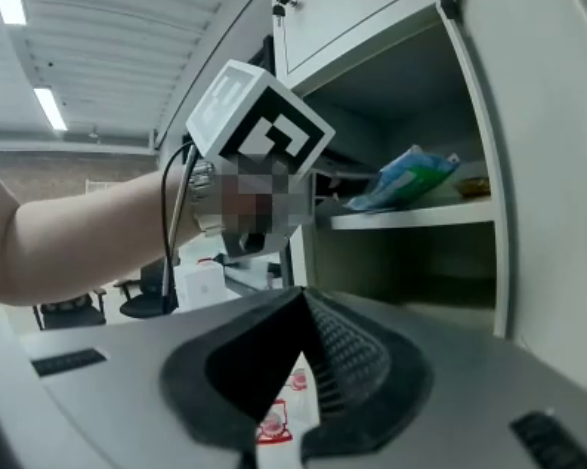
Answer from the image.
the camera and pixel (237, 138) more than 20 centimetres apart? nope
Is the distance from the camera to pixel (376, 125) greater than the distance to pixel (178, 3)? nope
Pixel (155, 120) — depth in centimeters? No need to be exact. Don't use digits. three hundred eighteen centimetres
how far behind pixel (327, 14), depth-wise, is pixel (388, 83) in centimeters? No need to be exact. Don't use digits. eleven centimetres
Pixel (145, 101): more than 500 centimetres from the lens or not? nope
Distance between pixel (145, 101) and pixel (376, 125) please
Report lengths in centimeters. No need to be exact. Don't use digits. three hundred forty-nine centimetres
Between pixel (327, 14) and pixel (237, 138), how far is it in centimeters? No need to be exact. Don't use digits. twenty-eight centimetres
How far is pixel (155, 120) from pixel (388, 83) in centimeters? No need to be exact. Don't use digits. four hundred seventeen centimetres
